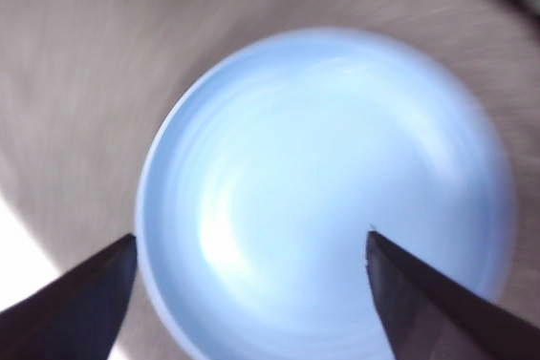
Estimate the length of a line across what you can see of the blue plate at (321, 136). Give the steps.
Real span ≈ 21.4 cm
Edges: (137, 201), (511, 201)
Span in the image = 511 − 137 = 374 px
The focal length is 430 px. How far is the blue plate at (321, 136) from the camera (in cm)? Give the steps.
Distance = focal length × real span / span in the image = 430 × 21.4 / 374 = 24.6 cm
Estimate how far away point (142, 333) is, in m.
0.255
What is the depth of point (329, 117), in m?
0.259
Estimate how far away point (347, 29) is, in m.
0.277
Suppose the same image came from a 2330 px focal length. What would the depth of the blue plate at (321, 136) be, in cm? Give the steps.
Distance = focal length × real span / span in the image = 2330 × 21.4 / 374 = 133.3 cm
